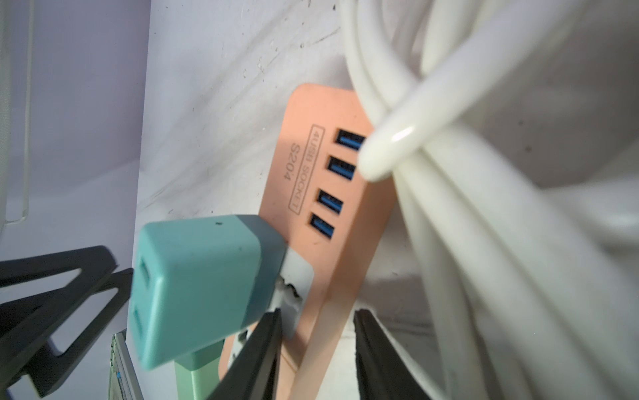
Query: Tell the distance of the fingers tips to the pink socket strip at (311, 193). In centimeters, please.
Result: The fingertips are 5.2 centimeters from the pink socket strip at (311, 193).
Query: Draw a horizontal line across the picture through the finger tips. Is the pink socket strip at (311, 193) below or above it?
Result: In the picture, the pink socket strip at (311, 193) is above the finger tips.
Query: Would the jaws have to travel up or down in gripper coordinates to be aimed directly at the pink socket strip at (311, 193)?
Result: In the gripper frame, pointing straight at the pink socket strip at (311, 193) requires the gripper to move up.
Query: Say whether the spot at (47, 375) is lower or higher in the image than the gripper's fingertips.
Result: In the image, the spot at (47, 375) appears lower than the gripper's fingertips.
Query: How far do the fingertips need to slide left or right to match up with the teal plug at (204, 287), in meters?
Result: About 0.036 meters to the left.
